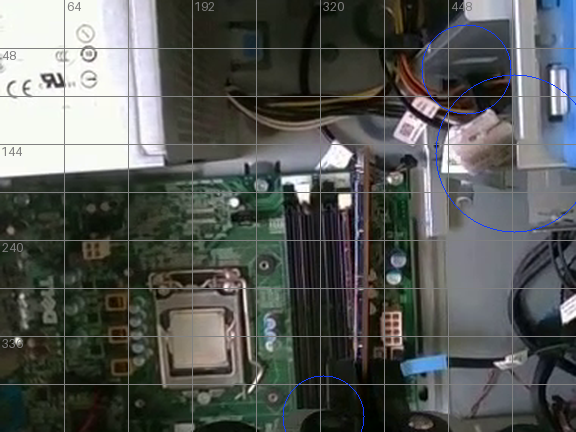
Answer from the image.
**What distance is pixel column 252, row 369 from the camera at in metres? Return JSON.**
{"value_m": 0.336}

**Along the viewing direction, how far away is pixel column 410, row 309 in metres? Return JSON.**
{"value_m": 0.329}

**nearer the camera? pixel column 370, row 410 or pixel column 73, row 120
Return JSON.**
{"value": "pixel column 370, row 410"}

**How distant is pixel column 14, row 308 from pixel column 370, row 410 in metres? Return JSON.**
{"value_m": 0.266}

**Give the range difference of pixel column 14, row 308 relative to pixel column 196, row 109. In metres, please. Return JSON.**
{"value_m": 0.112}

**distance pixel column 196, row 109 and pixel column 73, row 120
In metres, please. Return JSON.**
{"value_m": 0.057}

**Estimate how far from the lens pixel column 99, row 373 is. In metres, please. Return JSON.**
{"value_m": 0.343}

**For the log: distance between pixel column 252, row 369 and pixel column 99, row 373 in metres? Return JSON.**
{"value_m": 0.086}

